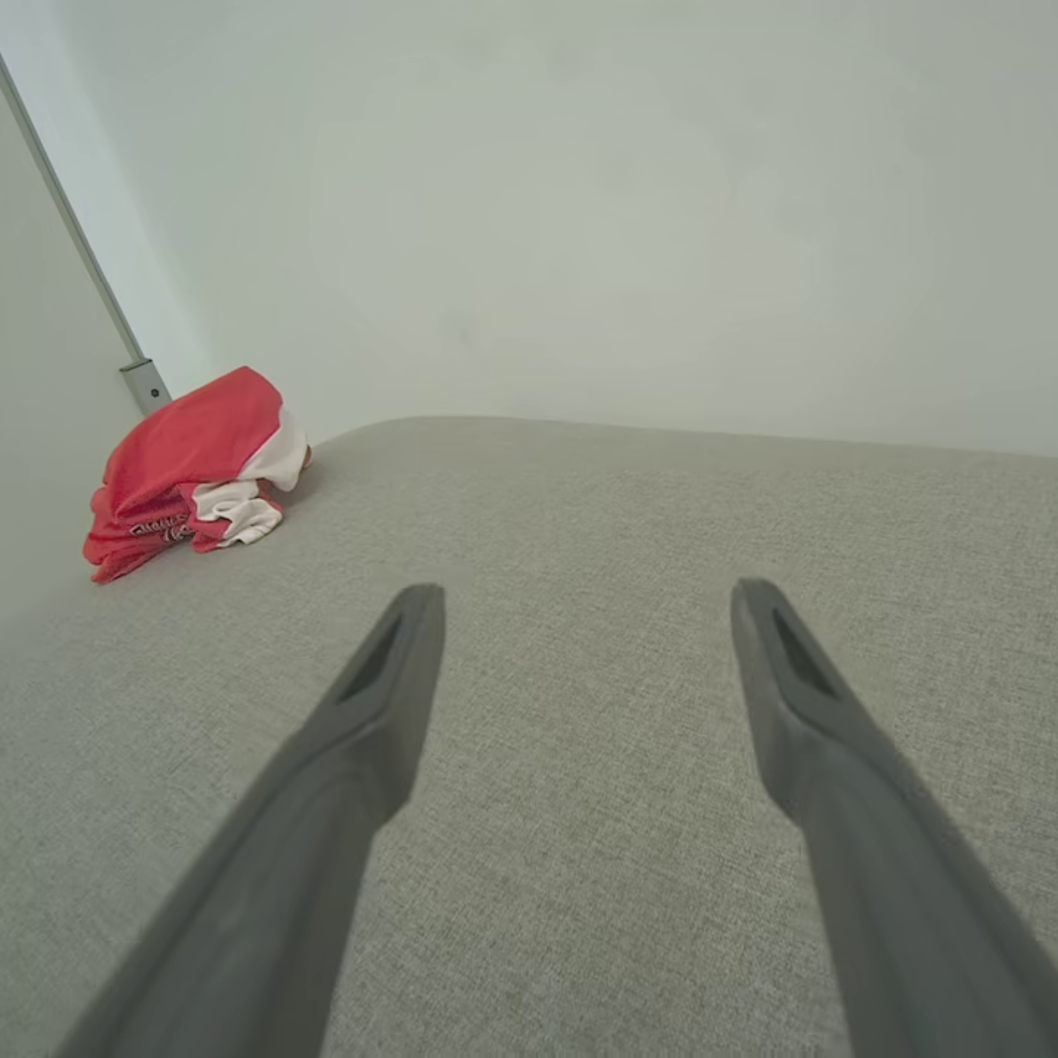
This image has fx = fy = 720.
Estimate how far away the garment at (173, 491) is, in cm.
45.5
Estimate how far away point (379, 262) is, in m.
0.76
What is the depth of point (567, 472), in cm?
42.5
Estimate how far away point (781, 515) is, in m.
0.33
